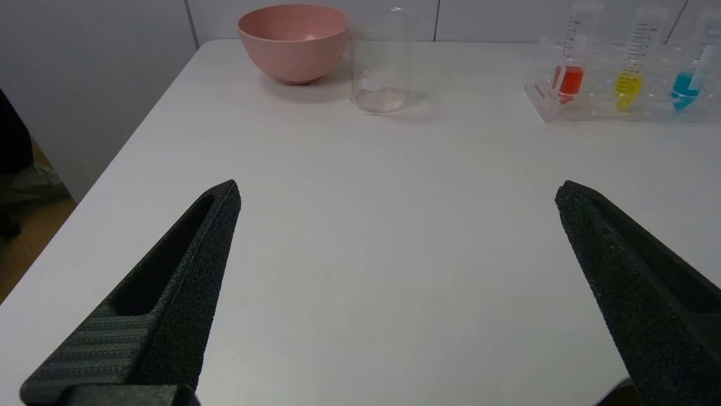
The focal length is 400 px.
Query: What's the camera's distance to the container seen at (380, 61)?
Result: Approx. 17.9 in
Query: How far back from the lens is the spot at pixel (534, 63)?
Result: Approx. 23.7 in
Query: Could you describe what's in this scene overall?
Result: A white tabletop stretches out between two dark, textured gripper fingers. At the back sit a pink bowl and an empty clear glass or plastic vessel, and to the right a clear rack holds tubes with red, yellow and blue contents. A bit of brown floor shows past the left edge of the table.
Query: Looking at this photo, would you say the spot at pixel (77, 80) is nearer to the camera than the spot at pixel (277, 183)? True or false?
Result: False
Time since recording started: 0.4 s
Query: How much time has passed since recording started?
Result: It has been 0.4 s since recording started.
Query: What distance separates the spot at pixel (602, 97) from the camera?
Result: Approx. 19.0 in
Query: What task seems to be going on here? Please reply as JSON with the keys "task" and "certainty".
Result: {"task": "possibly handling or pouring colored liquids from tubes into a vessel", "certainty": "low"}
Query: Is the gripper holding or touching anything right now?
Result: No, nothing visible
